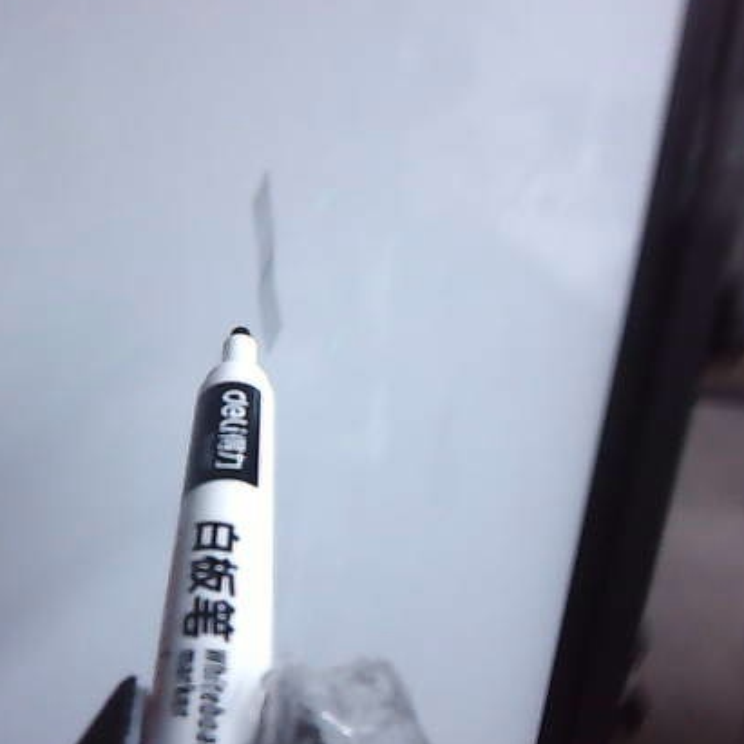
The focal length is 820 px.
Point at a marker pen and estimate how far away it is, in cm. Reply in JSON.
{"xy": [203, 703], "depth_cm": 8.8}
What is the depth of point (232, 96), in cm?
38.1
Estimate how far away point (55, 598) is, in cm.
49.5
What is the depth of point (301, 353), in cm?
42.2
